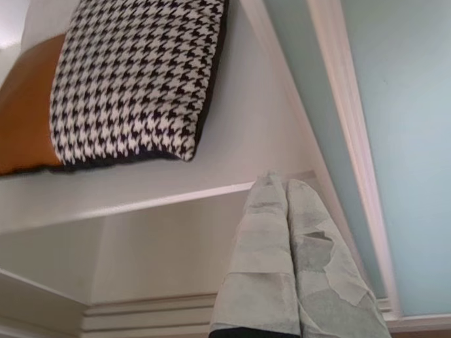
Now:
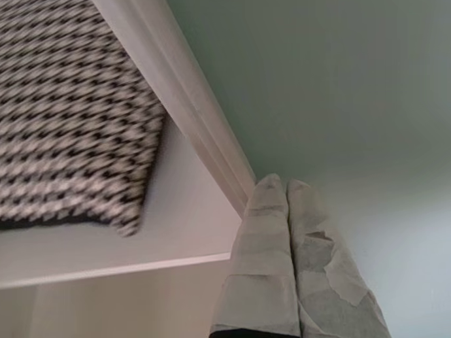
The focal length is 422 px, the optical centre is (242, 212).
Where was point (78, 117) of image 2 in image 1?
[150, 75]
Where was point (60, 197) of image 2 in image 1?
[136, 135]
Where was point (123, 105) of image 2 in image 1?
[183, 66]
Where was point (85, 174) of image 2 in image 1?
[155, 116]
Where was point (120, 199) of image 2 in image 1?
[182, 133]
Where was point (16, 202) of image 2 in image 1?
[103, 142]
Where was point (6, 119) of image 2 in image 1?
[96, 79]
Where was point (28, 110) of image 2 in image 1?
[112, 70]
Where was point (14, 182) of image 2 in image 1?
[102, 126]
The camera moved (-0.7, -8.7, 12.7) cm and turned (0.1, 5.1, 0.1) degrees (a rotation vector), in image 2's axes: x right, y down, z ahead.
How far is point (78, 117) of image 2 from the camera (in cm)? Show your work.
In image 1: (150, 75)
Lens distortion: small
Corrected for the turn = (150, 75) rotated by (-0.1, -5.1, -0.1) degrees = (110, 73)
Parallax in y = 73 - 117 = -44 px
Pixels from centre = 73 - 212 = -139 px
Depth = (focal length * move down - pixels from centre * move ahead) / parallax = (422 * (-8.7) - (-139) * 12.7) / (-44) = (-3671.4 - (-1765.3)) / (-44) = -1906.1 / (-44) = 43.3 cm
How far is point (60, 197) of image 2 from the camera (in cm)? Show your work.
In image 1: (136, 135)
Lens distortion: small
Corrected for the turn = (136, 135) rotated by (-0.1, -5.1, -0.1) degrees = (95, 134)
Parallax in y = 134 - 197 = -63 px
Pixels from centre = 134 - 212 = -78 px
Depth = (focal length * move down - pixels from centre * move ahead) / parallax = (422 * (-8.7) - (-78) * 12.7) / (-63) = (-3671.4 - (-990.6)) / (-63) = -2680.8 / (-63) = 42.6 cm
